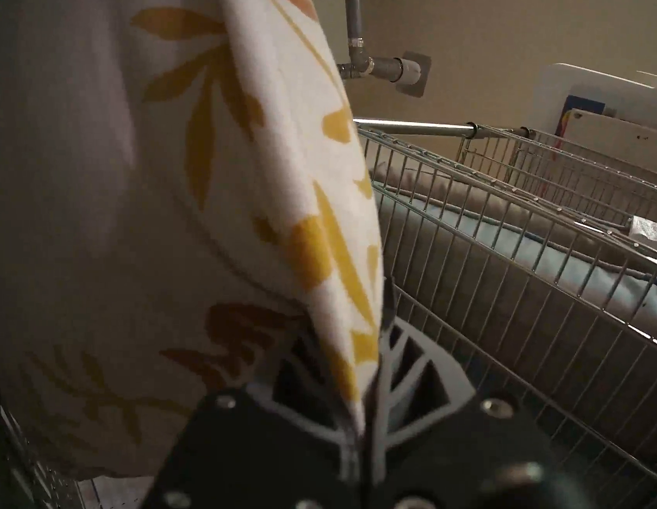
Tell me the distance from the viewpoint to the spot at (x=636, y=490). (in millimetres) about 244 mm
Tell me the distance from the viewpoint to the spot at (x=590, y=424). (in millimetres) about 272 mm
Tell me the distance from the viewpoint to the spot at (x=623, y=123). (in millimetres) about 673 mm
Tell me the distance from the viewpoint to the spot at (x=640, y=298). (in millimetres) about 233 mm
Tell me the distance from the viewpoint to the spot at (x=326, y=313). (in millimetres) about 79 mm
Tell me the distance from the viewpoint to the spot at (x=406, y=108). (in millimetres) about 2618 mm
